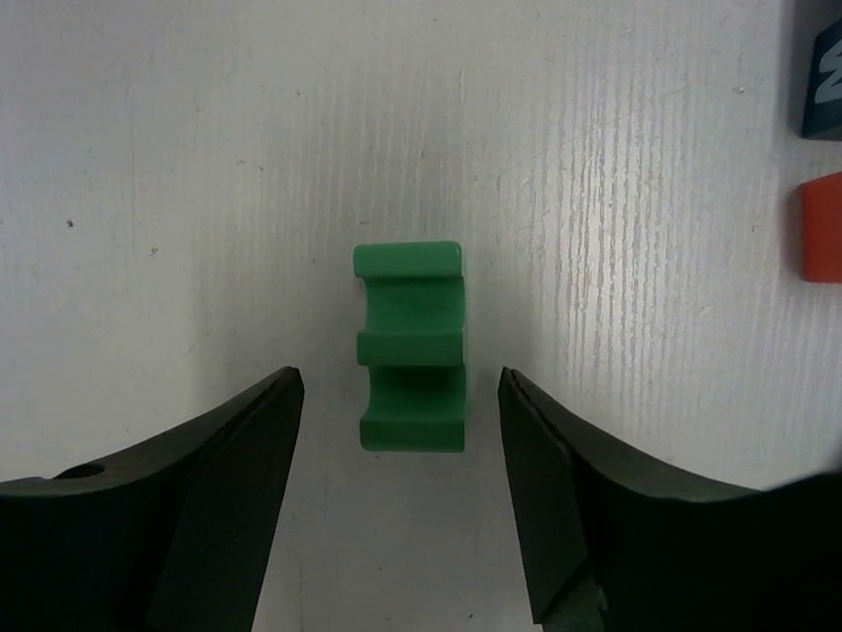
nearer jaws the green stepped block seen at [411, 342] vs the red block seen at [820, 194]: the green stepped block
